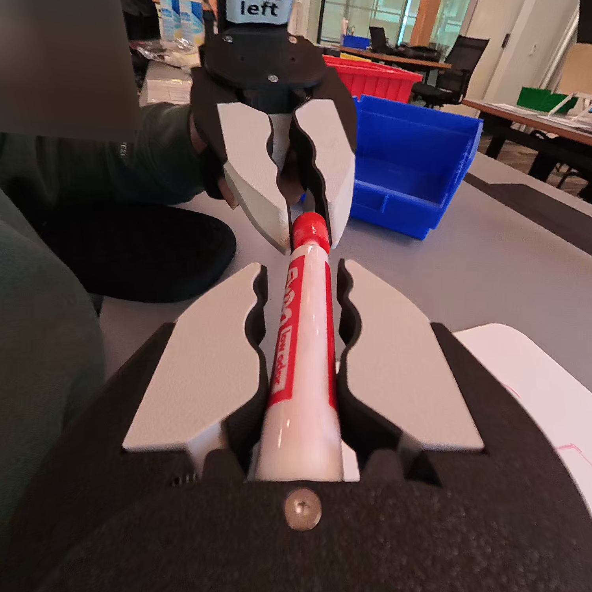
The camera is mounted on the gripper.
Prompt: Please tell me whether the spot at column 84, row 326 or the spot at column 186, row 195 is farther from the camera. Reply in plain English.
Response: Of the spot at column 84, row 326 and the spot at column 186, row 195, the more distant from the viewpoint is the spot at column 186, row 195.

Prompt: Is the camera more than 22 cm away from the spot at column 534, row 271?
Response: Yes

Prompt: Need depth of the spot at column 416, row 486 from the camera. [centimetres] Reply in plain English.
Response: The spot at column 416, row 486 lies at roughly 5.3 cm from the camera.

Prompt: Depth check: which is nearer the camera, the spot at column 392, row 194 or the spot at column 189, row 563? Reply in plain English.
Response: From the camera's viewpoint, the closer of the spot at column 392, row 194 and the spot at column 189, row 563 is the spot at column 189, row 563.

